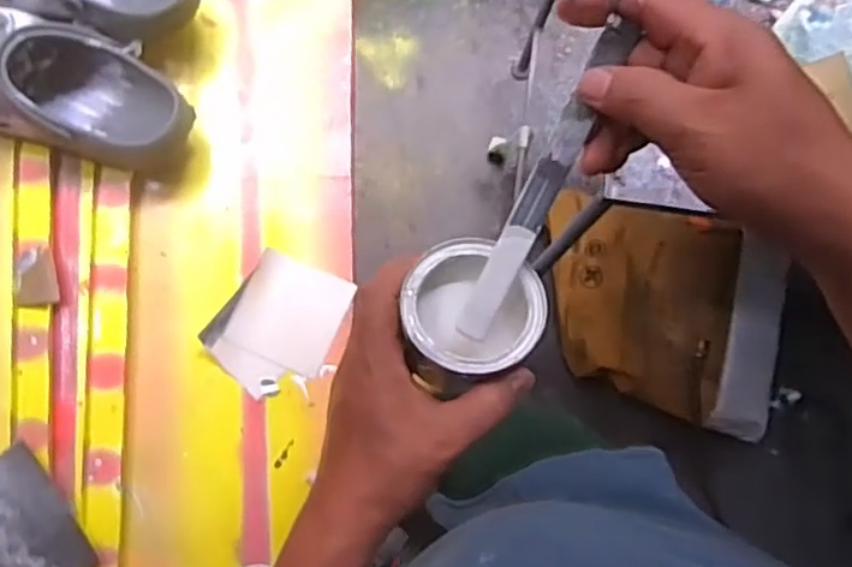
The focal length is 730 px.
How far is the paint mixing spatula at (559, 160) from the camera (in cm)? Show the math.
Edge pixels: (628, 22), (467, 339)
Real size ~ 17.4 cm
Size in pixels = sqrt((628 - 467)**2 + (339 - 22)**2) = 356 px
Depth = focal length * real size / size in pixels = 730 * 17.4 / 356 = 35.7 cm
